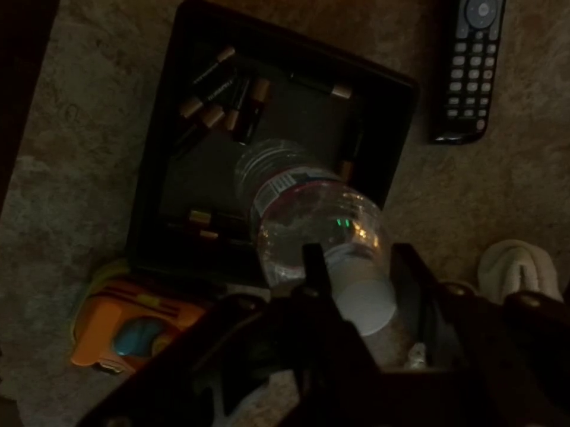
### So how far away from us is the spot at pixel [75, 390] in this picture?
35.1 centimetres.

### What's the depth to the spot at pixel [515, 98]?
38.4 centimetres.

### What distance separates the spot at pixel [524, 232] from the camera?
42.7 centimetres.

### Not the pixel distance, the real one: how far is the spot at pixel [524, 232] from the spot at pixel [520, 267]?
6.5 centimetres.

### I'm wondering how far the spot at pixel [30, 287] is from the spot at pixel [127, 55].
18.2 centimetres.

